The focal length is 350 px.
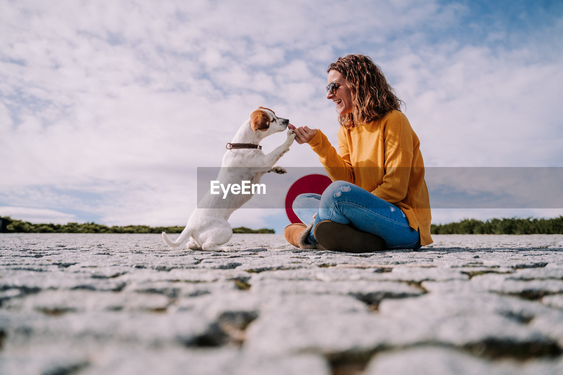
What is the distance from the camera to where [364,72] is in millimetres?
4219

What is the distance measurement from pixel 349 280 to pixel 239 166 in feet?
9.83

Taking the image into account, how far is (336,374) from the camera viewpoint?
747mm

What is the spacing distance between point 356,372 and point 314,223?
2.92 metres

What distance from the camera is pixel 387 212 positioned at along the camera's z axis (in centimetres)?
332

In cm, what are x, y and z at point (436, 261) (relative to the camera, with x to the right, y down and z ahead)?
(113, 54, 255)

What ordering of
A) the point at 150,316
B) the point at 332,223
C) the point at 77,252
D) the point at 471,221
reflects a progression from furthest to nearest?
the point at 471,221, the point at 77,252, the point at 332,223, the point at 150,316

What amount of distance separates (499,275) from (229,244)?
484 centimetres

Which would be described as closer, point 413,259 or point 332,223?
point 413,259

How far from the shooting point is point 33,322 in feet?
3.30

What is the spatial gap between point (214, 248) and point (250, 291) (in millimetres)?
2717

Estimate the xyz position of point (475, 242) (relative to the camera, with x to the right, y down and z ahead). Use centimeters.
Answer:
(343, 98, 615)

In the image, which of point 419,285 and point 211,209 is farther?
point 211,209

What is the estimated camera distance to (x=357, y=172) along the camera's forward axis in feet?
14.0

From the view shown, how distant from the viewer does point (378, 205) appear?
3316 millimetres

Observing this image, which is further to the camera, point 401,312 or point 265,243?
point 265,243

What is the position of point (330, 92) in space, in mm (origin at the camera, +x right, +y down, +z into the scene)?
(622, -1216, 4461)

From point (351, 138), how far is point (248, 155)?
134 centimetres

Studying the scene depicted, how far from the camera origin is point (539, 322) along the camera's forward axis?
0.99 m

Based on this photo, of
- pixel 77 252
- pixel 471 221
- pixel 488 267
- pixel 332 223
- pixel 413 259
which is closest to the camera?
pixel 488 267

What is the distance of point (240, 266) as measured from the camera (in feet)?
7.63

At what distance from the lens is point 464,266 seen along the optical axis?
89.1 inches

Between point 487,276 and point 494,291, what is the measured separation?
34cm
